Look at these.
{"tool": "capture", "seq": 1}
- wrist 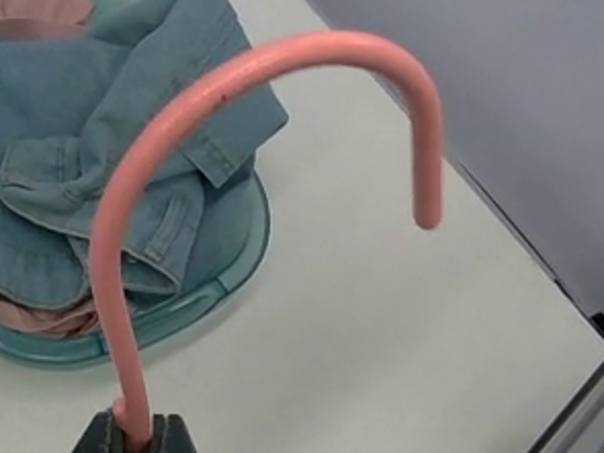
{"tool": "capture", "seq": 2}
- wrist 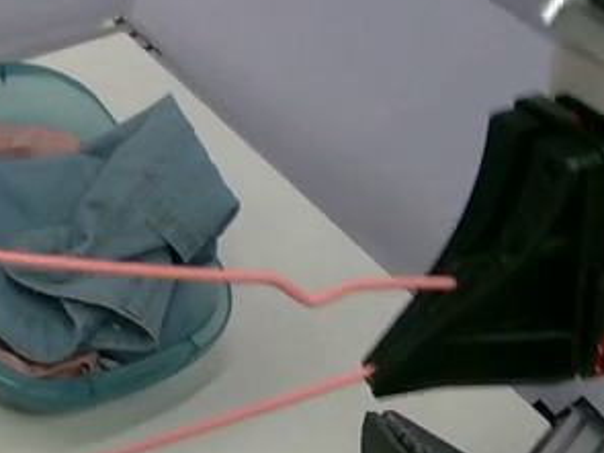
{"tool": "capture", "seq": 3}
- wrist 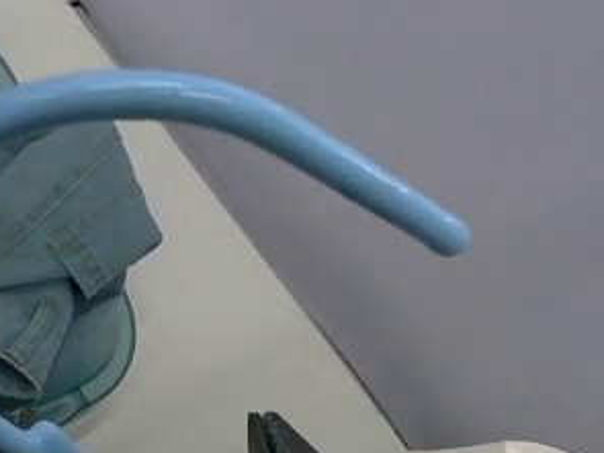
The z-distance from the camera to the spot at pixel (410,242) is 0.822 m.
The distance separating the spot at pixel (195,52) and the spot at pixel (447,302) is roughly 0.374 m.
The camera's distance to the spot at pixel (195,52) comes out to 0.892 m.
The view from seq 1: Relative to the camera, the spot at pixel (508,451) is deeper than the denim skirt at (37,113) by 0.154 m.
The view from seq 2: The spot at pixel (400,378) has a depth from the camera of 0.338 m.
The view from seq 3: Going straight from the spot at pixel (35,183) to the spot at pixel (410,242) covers 0.418 m.
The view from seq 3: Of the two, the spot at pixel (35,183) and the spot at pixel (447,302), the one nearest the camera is the spot at pixel (35,183).
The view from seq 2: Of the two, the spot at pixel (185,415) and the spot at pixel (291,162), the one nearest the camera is the spot at pixel (185,415).
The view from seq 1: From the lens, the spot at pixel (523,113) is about 0.825 m away.
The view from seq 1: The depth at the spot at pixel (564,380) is 0.778 m.
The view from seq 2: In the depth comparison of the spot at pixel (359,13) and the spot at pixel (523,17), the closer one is the spot at pixel (523,17).
